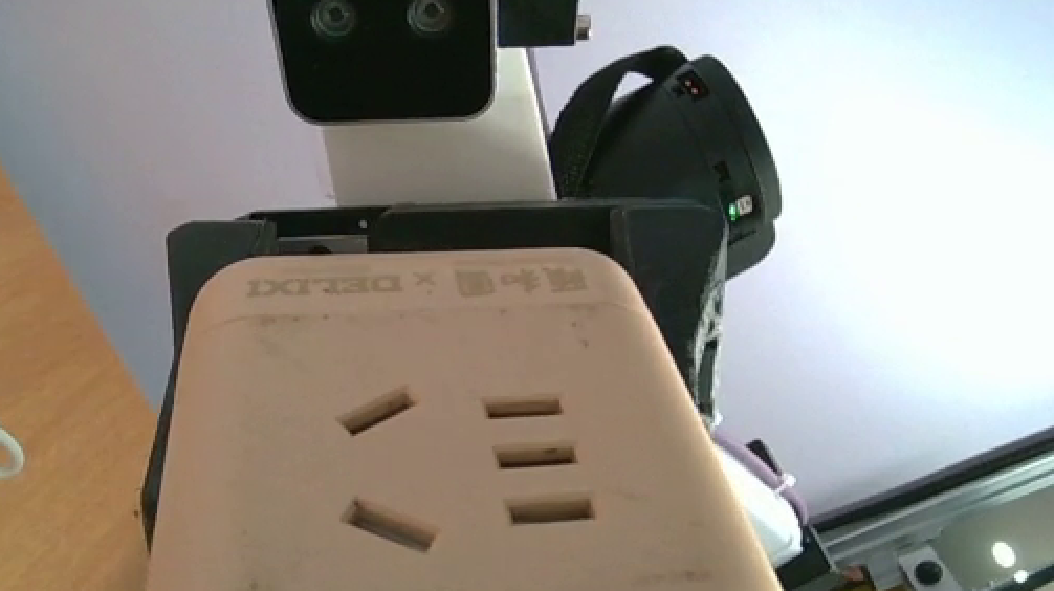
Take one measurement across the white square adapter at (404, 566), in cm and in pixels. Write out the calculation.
True size ≈ 5.4 cm
Edge pixels: (150, 573), (766, 558)
Size in the image = √((766 - 150)² + (573 - 558)²) = 616 px
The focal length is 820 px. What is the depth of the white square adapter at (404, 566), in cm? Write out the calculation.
Depth = focal length · true size / size in the image = 820 · 5.4 / 616 = 7.2 cm
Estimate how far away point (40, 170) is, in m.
0.729
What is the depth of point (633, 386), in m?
0.086
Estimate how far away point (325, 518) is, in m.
0.073
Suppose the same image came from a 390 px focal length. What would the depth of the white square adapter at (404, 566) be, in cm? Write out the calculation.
Depth = focal length · true size / size in the image = 390 · 5.4 / 616 = 3.4 cm
